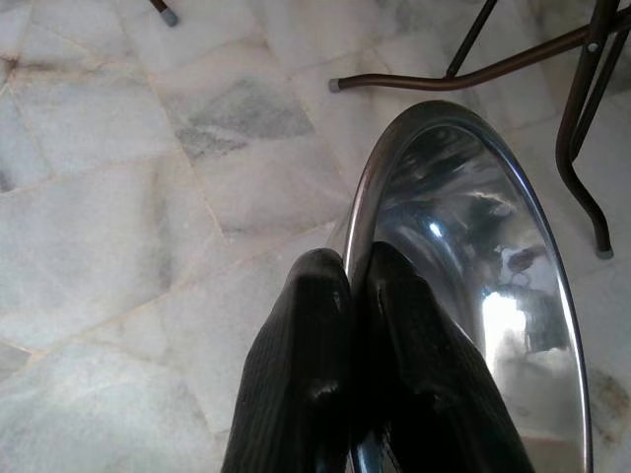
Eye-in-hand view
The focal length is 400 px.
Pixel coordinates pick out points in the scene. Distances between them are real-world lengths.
* **direct distance the spot at pixel (72, 30)–the spot at pixel (387, 49):** 0.67 m.
* **measured distance the spot at pixel (200, 89) to the spot at pixel (351, 69):** 0.32 m.
* **greater camera distance (the spot at pixel (200, 89), the spot at pixel (430, 310)):** The spot at pixel (200, 89).
* **depth of the spot at pixel (387, 49):** 0.88 m.
* **dist the spot at pixel (167, 56) to the spot at pixel (430, 310):** 0.92 m.
* **the spot at pixel (351, 69) depth from viewpoint:** 0.86 m.
* **camera-to-spot at pixel (72, 30) distance:** 0.83 m.
* **depth at the spot at pixel (167, 56):** 0.83 m.
